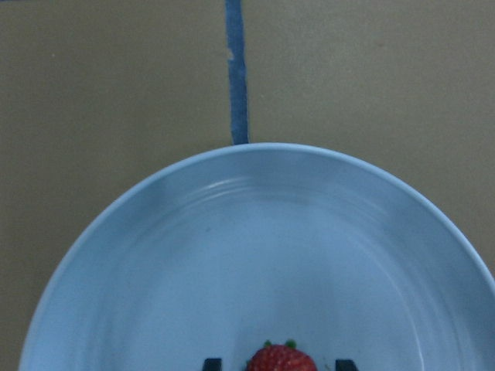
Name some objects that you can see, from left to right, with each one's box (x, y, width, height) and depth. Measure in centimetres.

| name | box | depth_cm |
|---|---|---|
| light blue plate | [20, 144, 475, 227] | 17.7 |
| blue tape strip | [225, 0, 24, 145] | 20.3 |

